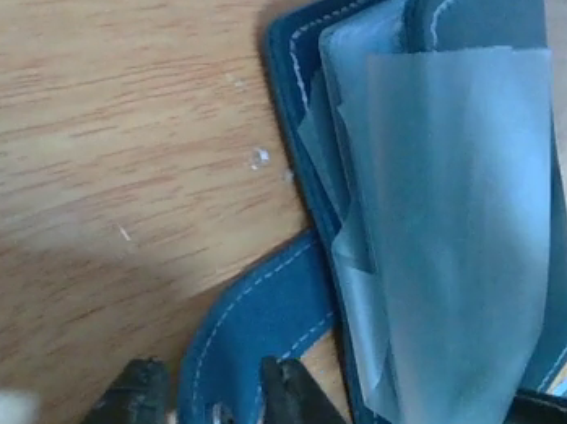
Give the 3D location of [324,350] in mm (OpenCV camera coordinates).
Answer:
(8, 28, 133)

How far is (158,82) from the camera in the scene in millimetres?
96

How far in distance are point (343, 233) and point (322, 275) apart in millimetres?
13

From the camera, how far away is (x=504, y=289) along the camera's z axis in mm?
113

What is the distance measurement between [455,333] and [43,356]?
6.6 centimetres

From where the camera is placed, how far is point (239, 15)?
0.348ft

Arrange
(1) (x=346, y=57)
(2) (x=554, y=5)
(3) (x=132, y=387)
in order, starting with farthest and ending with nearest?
(2) (x=554, y=5) → (1) (x=346, y=57) → (3) (x=132, y=387)

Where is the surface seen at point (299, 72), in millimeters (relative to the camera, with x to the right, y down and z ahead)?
(3, -24, 108)

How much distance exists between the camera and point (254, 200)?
0.374ft

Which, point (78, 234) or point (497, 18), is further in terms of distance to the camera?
point (497, 18)

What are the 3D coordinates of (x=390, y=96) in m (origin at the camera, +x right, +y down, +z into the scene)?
(0.016, -0.018, 0.098)

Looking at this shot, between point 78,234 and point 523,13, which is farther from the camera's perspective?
point 523,13

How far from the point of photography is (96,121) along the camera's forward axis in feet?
0.293

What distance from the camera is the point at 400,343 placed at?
117 mm

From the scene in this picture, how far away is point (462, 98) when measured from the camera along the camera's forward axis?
0.318 ft

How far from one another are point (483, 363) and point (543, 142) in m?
0.039

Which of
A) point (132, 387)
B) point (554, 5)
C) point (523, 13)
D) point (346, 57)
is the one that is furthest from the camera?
point (554, 5)

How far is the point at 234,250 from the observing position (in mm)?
112

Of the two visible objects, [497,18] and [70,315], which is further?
[497,18]

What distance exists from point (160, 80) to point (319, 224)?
0.042 metres

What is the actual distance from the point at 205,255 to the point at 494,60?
55 millimetres

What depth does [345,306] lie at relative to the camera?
0.403ft
